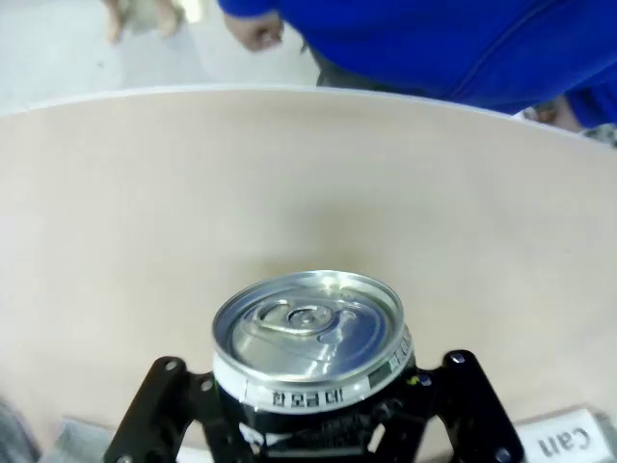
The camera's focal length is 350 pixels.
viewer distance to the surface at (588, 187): 233 millimetres.
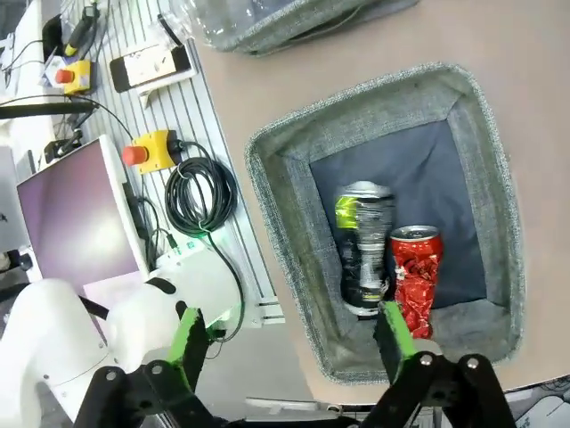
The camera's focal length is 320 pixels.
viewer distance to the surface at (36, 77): 639 millimetres.
